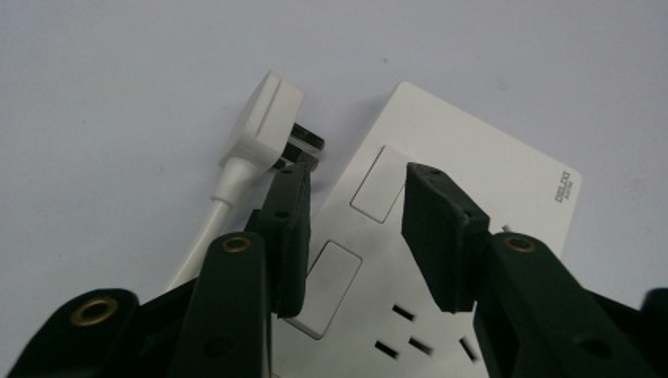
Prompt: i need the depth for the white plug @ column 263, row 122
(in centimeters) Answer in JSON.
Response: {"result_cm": 12.1}

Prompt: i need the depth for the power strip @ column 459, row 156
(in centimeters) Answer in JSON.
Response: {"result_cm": 13.4}

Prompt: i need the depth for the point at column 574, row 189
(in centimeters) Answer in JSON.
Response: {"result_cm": 13.4}

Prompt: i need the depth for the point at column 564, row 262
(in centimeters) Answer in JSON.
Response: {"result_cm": 14.8}

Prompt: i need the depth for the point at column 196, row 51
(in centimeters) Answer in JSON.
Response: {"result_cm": 17.1}

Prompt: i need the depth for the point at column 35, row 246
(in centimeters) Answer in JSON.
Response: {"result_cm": 13.0}

